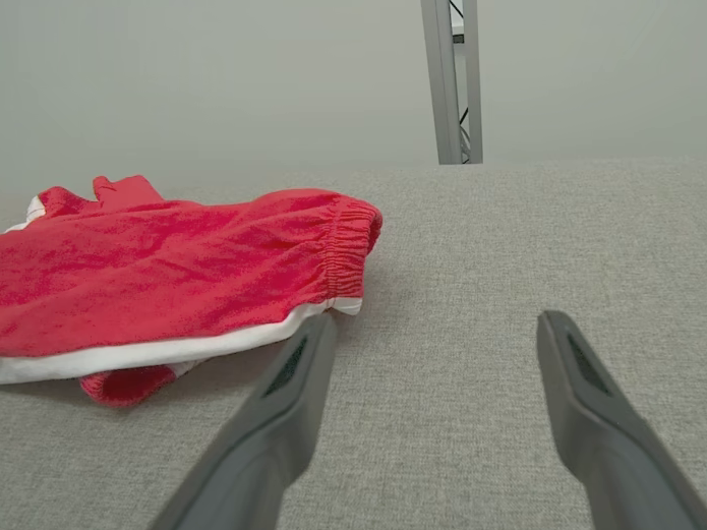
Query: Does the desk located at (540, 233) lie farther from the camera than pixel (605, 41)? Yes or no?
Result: No.
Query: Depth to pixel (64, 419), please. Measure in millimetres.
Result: 237 millimetres.
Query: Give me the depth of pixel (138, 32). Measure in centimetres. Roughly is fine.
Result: 73 centimetres.
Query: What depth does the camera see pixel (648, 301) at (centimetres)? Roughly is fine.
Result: 22 centimetres.
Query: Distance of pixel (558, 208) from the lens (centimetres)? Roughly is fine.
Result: 32 centimetres.
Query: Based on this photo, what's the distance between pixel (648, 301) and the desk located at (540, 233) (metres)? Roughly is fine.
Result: 0.08 metres.
